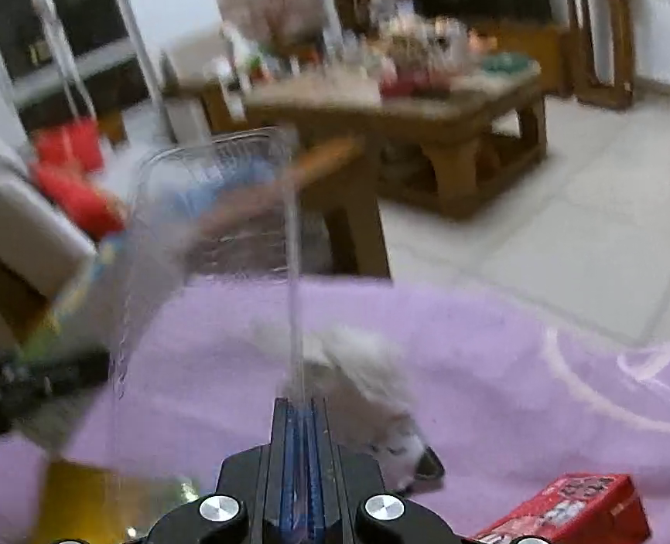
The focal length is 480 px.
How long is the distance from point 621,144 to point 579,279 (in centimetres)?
125.2

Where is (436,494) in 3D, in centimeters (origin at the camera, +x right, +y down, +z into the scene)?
(5.4, 11.3, 22.5)

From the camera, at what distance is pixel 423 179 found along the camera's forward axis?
1915 millimetres

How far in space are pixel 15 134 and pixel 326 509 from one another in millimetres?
3683

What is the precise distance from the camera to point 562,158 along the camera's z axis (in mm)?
2138

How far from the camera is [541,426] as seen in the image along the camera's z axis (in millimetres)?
234

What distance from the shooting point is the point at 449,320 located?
1.032ft

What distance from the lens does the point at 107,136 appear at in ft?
9.013

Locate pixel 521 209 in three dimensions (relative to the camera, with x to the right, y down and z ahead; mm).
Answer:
(754, -260, 1832)

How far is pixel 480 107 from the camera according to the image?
1646 mm

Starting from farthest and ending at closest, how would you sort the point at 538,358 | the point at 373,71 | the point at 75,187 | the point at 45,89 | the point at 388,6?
the point at 388,6 → the point at 45,89 → the point at 373,71 → the point at 75,187 → the point at 538,358

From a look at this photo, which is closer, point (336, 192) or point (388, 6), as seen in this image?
point (336, 192)

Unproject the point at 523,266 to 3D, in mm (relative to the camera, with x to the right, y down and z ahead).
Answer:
(633, -23, 1527)

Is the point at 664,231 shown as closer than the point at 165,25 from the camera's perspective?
Yes

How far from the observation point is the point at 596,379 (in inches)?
9.61

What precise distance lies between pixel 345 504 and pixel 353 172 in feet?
3.316

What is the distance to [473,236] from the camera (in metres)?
1.739

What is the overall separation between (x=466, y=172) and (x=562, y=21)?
2007mm

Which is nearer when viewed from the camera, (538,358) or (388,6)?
(538,358)

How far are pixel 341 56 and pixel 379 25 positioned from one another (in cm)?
155.5

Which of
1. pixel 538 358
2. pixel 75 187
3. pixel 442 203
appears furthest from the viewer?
pixel 442 203

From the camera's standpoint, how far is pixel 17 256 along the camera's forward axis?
79.0 centimetres

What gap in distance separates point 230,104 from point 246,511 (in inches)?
117.76
